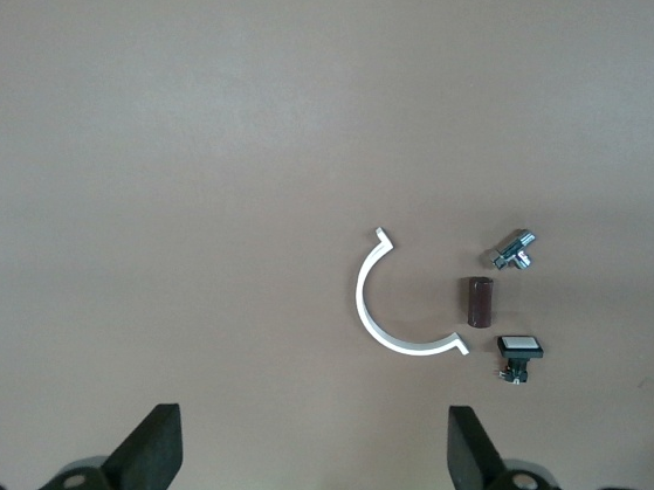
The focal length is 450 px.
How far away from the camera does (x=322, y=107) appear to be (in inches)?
22.11

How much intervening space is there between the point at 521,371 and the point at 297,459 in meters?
0.348

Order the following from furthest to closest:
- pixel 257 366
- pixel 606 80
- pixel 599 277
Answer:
pixel 257 366, pixel 599 277, pixel 606 80

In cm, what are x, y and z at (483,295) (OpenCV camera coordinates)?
(19.7, 6.3, 56.1)

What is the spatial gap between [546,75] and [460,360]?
374 millimetres

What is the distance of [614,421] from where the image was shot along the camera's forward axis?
0.600 meters

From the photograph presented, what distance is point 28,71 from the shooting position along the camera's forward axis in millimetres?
595

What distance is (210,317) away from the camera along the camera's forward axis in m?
0.637

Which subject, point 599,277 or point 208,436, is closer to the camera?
point 599,277

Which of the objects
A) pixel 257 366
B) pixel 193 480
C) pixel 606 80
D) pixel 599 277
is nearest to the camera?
pixel 606 80

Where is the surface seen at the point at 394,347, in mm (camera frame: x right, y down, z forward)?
(89, 136, 591)

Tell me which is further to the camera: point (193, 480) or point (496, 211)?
point (193, 480)

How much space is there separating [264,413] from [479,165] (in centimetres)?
45.5

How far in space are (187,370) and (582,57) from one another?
0.652 m

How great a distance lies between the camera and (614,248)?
55.4 cm

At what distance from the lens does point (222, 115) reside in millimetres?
578

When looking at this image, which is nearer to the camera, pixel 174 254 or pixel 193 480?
pixel 174 254

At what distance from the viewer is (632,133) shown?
0.525 metres

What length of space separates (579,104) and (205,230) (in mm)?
490

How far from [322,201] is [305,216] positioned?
0.096 ft

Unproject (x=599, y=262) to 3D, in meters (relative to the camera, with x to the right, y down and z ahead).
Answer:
(0.346, 0.022, 0.559)

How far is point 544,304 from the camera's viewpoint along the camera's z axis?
1.899 feet

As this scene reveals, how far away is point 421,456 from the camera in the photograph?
2.115 ft
